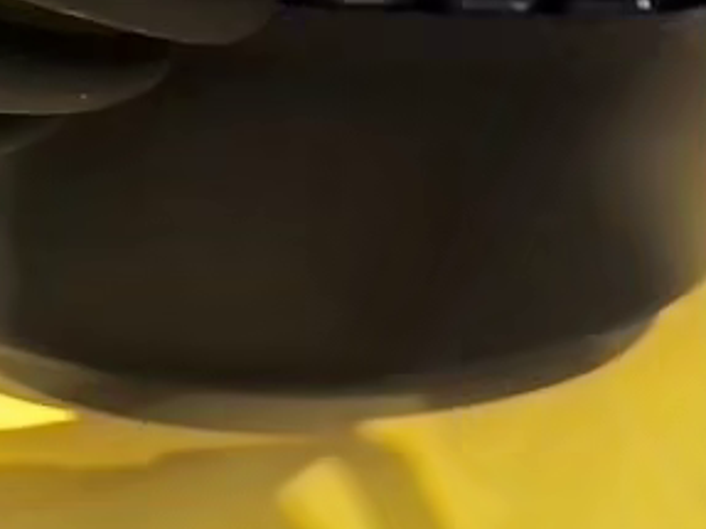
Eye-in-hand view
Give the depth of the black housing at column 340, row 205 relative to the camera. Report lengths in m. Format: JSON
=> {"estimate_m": 0.095}
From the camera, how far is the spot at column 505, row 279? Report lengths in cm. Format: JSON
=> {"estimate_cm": 10.2}
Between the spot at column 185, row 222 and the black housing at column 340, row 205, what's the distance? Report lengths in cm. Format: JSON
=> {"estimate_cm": 2.0}
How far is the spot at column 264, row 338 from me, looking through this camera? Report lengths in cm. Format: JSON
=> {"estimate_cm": 10.4}
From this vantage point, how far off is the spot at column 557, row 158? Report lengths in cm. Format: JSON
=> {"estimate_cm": 9.5}
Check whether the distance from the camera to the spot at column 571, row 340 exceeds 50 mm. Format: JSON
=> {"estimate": true}
